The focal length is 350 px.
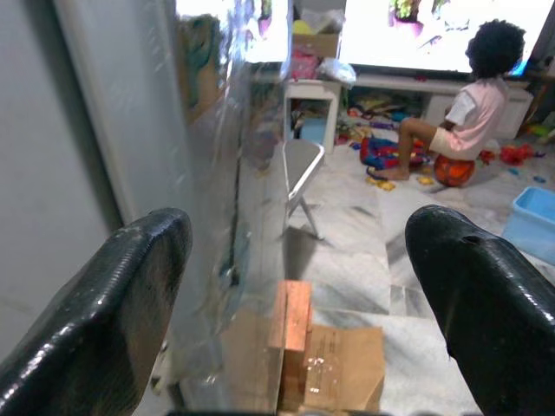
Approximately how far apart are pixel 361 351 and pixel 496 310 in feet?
3.286

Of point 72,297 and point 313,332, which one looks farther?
point 313,332

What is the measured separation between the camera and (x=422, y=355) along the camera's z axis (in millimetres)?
998

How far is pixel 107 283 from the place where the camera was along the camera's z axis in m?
0.064

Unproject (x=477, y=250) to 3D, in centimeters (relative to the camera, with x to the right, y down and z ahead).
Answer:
(3.9, 0.8, 7.0)

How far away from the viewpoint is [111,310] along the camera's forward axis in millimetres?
61

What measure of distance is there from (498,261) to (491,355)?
0.059 ft

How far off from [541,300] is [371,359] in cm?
99.2

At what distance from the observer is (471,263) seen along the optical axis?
0.071 metres

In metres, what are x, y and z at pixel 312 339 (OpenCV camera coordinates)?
(0.094, 0.382, 1.029)

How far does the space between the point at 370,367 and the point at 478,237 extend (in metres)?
0.976

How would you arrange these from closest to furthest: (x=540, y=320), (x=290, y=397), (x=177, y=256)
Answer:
1. (x=540, y=320)
2. (x=177, y=256)
3. (x=290, y=397)

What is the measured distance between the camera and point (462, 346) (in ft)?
0.249

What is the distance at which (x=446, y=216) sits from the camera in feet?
0.287

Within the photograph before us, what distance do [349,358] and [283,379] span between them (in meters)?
0.205

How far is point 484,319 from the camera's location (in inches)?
2.72

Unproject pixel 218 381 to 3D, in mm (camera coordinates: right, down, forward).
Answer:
(-46, 129, 262)

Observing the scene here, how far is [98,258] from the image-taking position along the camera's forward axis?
69 mm

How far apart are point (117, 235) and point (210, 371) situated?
8.14 inches

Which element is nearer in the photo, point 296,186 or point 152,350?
point 152,350

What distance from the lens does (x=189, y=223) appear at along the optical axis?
0.336 ft

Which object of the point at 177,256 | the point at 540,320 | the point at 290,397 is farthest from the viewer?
the point at 290,397

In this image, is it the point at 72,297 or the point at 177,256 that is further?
the point at 177,256
